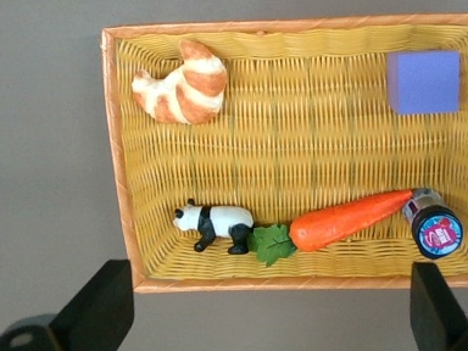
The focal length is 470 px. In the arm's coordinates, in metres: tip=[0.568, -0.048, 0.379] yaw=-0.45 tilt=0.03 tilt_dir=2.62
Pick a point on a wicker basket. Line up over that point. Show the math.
Wicker basket: pixel (306, 135)
Going straight down, the gripper lands at: (302, 137)
Offset right in the picture ≈ 0.004 m
Offset up in the picture ≈ 0.002 m
Picture right, in the arm's axes = (cos(yaw), sin(yaw)) = (cos(-0.45), sin(-0.45)) = (0.900, -0.435)
Picture up, in the arm's axes = (-sin(yaw), cos(yaw)) = (0.435, 0.900)
Move = offset right × picture right + offset up × picture up = 0.004 × (0.900, -0.435) + 0.002 × (0.435, 0.900) = (0.004, 0.000) m
Target = tip + move = (0.568, -0.048) + (0.004, 0.000) = (0.572, -0.048) m
Distance to move = √(0.004² + 0.000²) = 0.004 m
Lined up already (within 0.02 m)? 0.004 < 0.02, so yes
